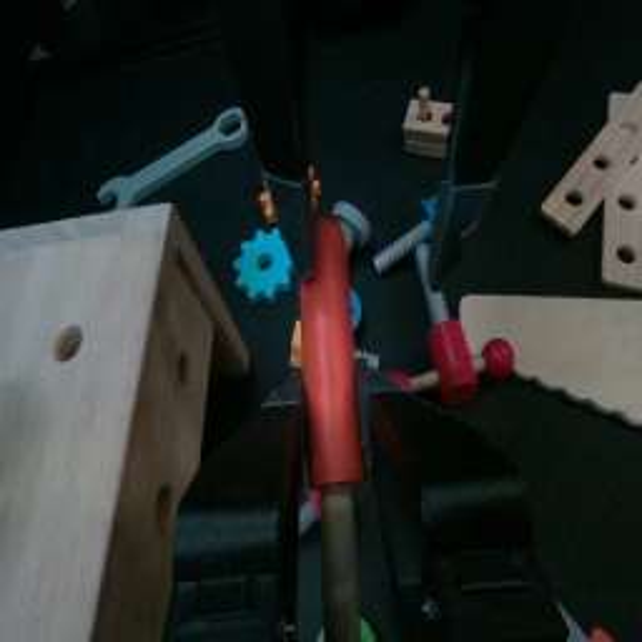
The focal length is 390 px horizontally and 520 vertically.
What depth does the camera see the spot at (x=575, y=184) at? A rough figure will do. Tell me briefly. Answer: 26 cm or so.
Tell me the distance from the camera to the spot at (x=608, y=462). A rough figure will do. Tell me briefly. Answer: Close to 20 cm.
Guess how far the spot at (x=68, y=339) is from the lens. A rough figure will do. Answer in a sentence. Answer: That's 15 cm.
Tell me how far it is between the spot at (x=608, y=462) and the spot at (x=68, y=339). A rough figure will do. Answer in a sentence. Answer: My estimate is 26 cm.
Let me check the distance from the spot at (x=460, y=302) to the spot at (x=517, y=384). A rough figure will do. Tell me briefly. Answer: ~5 cm
Please tell me the depth of the spot at (x=517, y=384) as seen from the camera. A rough figure will do. Answer in a sentence. Answer: The spot at (x=517, y=384) sits about 22 cm away.
Is the spot at (x=460, y=302) more than 10 cm from where the picture was taken? Answer: yes
